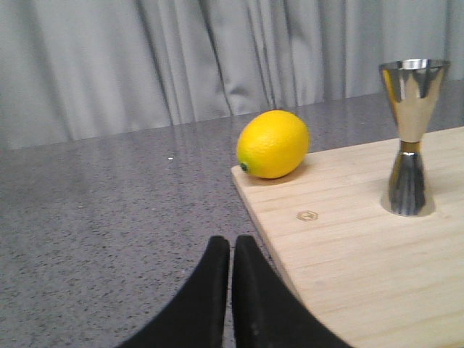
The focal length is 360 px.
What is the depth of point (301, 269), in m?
0.236
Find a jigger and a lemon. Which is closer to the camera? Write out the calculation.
Jigger: at (409, 137), depth ≈ 27.3 cm
Lemon: at (272, 143), depth ≈ 34.1 cm
Comparison: 27.3 < 34.1
Answer: jigger
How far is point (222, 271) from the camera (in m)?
0.089
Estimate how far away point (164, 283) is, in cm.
26.9
